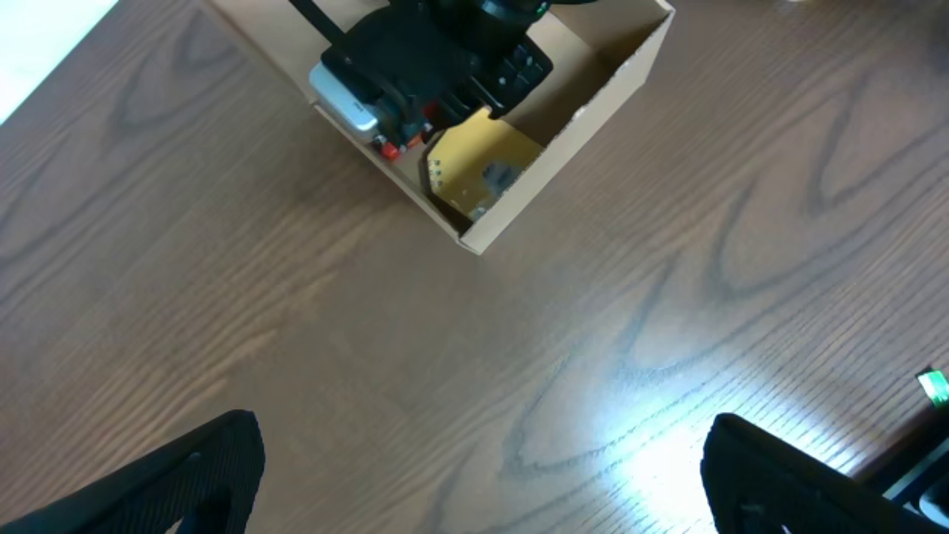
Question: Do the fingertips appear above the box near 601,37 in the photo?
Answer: No.

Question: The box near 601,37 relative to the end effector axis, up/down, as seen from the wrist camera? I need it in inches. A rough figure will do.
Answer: Up by 3 inches.

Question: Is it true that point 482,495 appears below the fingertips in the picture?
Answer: Yes.

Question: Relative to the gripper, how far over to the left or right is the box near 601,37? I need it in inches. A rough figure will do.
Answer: Right by 4 inches.

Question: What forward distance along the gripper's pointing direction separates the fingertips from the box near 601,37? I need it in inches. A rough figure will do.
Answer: Around 14 inches.

